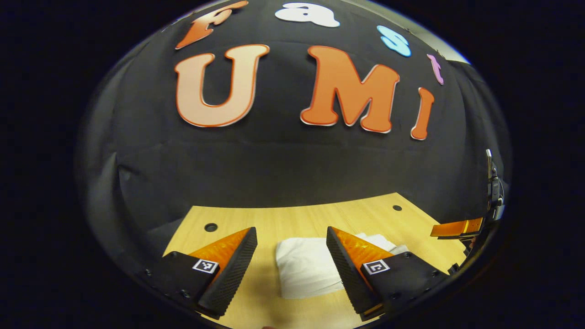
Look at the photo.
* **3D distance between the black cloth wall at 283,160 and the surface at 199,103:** 0.22 m.
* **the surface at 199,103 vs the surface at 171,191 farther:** The surface at 171,191.
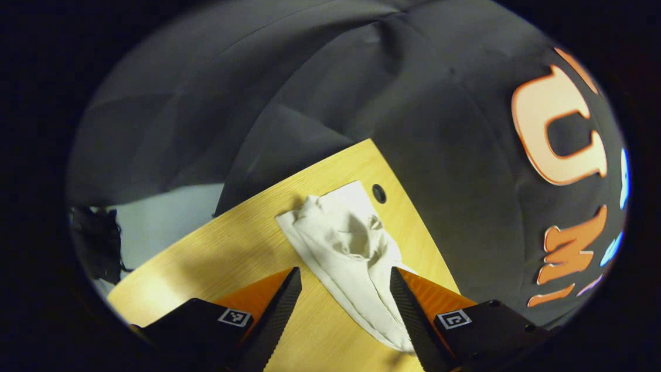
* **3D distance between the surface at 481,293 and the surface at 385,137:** 0.79 m.
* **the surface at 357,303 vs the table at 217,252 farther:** The surface at 357,303.
